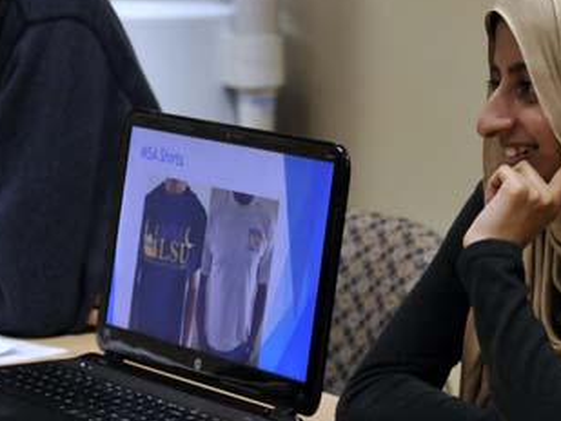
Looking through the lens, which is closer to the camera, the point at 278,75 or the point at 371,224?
the point at 371,224

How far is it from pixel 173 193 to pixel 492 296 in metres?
0.52

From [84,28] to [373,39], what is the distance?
981 mm

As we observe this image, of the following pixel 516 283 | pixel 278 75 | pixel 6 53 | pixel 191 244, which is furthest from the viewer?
pixel 278 75

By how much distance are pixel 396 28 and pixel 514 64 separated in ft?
4.91

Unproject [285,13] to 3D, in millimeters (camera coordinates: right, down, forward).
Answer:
(11, -386, 3697)

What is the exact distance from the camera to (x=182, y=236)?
222 cm

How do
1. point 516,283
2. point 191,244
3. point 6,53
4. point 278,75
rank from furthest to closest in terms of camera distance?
1. point 278,75
2. point 6,53
3. point 191,244
4. point 516,283

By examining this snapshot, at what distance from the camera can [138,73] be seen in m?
2.66

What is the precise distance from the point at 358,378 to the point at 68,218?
66 cm

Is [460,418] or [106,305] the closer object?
[460,418]

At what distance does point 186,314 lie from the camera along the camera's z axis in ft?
7.26

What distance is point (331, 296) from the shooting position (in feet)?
6.63

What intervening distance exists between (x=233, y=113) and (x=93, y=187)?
1.04 meters

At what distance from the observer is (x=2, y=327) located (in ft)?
8.37

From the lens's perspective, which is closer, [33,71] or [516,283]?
[516,283]

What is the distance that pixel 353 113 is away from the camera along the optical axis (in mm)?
3544

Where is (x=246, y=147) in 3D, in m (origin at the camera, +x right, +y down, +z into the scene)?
(-0.04, -0.07, 2.12)

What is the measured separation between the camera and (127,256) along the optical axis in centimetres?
230

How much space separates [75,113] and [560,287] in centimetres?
86

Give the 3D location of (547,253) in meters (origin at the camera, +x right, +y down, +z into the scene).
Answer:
(0.28, 0.05, 2.00)

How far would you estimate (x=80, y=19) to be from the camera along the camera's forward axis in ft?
8.53

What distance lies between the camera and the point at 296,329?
6.77 feet
